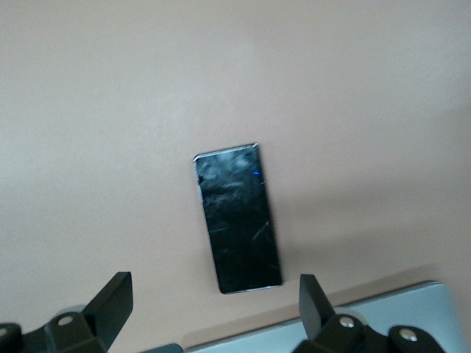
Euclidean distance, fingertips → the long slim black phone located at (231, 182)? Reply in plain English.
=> The long slim black phone located at (231, 182) is 152 mm away.
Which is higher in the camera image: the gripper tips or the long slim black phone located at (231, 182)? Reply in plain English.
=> In the camera image, the long slim black phone located at (231, 182) appears higher than the gripper tips.
